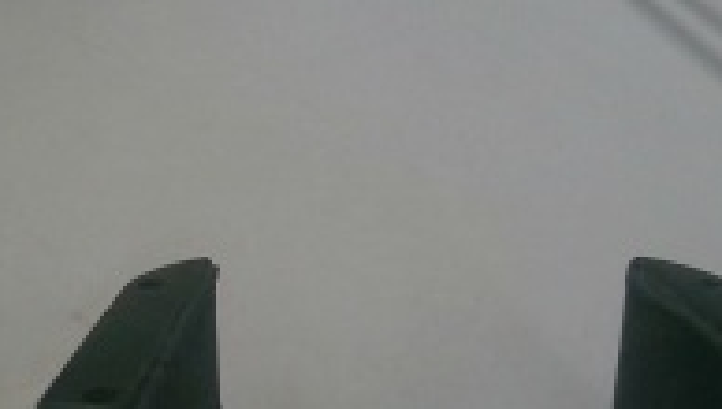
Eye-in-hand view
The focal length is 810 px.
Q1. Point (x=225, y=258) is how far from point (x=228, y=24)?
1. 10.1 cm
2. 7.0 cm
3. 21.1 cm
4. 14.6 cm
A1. 1

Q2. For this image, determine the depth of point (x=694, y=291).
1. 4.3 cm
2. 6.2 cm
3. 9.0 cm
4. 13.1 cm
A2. 3

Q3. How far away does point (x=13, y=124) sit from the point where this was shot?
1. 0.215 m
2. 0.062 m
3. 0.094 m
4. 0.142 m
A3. 1

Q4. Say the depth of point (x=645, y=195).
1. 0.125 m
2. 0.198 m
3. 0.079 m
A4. 2

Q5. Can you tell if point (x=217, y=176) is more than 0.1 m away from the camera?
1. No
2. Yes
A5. 2

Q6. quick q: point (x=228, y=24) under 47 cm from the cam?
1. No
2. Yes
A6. 2

